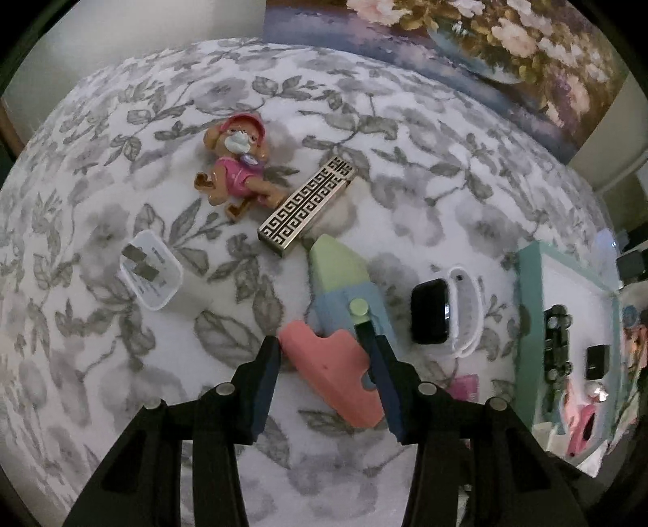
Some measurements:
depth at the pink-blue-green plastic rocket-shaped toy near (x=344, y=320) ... 12.8 centimeters.
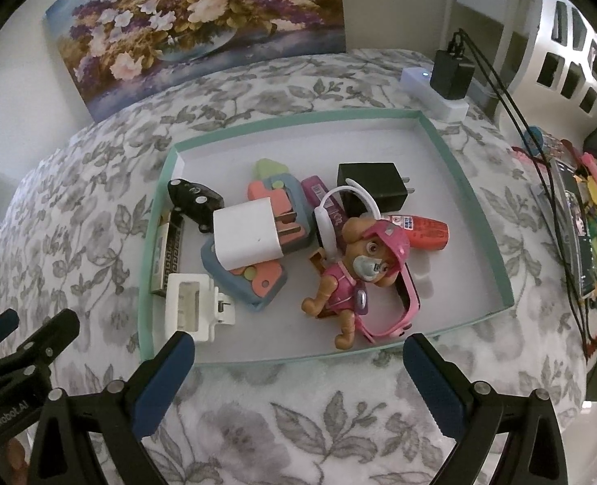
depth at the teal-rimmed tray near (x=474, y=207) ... 18.6 centimeters.
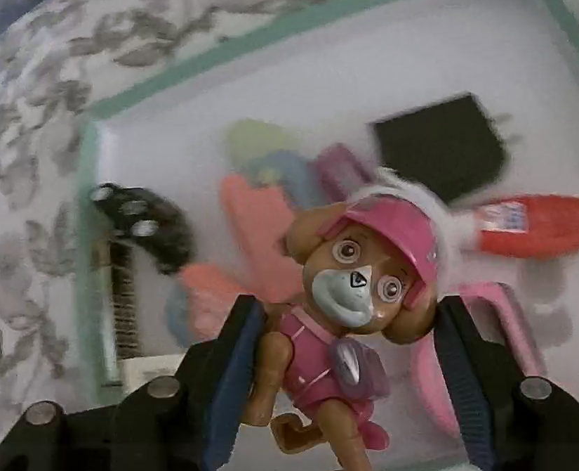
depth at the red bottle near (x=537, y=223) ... 15.5 centimeters.
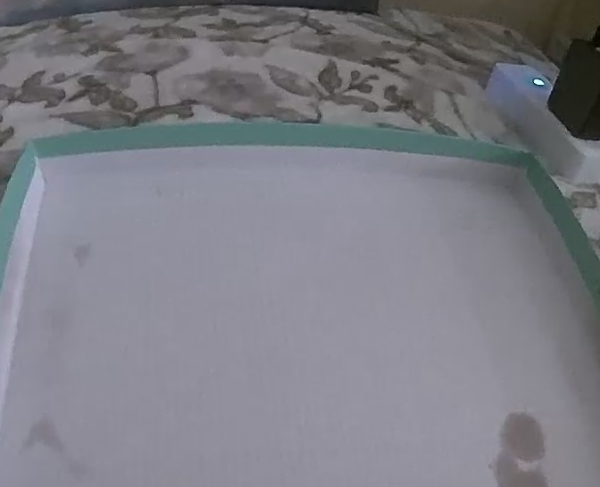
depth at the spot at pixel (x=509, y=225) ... 31.2 centimeters.
